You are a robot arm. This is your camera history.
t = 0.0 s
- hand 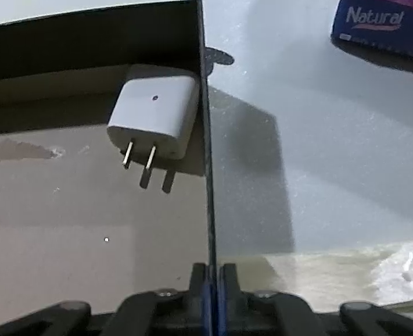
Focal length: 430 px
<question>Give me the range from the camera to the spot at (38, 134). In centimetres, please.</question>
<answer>Roughly 24.9 cm.</answer>
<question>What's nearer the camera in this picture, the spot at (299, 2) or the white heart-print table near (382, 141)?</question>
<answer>The white heart-print table near (382, 141).</answer>
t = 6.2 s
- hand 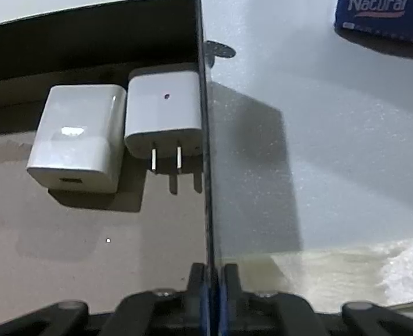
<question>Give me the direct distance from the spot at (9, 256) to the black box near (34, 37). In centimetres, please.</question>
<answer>Roughly 11.9 cm.</answer>
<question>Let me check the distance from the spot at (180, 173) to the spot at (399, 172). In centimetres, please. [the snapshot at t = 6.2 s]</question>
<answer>Roughly 11.8 cm.</answer>
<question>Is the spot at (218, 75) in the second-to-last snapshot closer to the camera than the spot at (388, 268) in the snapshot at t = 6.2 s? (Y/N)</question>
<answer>N.</answer>
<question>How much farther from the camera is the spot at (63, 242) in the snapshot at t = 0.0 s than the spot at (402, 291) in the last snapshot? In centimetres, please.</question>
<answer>3.7 cm.</answer>
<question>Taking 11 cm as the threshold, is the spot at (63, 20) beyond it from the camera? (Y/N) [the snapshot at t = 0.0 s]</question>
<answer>Y.</answer>
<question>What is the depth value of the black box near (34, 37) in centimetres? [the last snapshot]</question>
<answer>Roughly 21.3 cm.</answer>
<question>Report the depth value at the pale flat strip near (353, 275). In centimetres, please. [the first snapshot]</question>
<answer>Roughly 20.0 cm.</answer>
